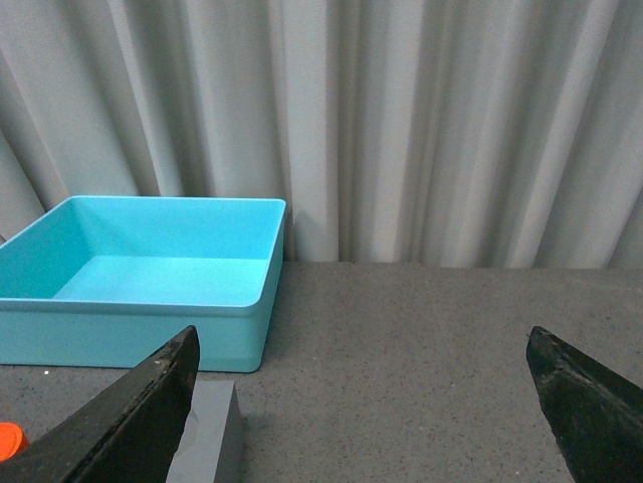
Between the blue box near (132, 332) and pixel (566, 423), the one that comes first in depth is pixel (566, 423).
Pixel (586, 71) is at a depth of 470 millimetres.
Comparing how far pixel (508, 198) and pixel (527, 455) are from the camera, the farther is pixel (508, 198).
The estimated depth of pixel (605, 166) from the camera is 552 millimetres.
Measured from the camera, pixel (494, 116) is 506 millimetres away.
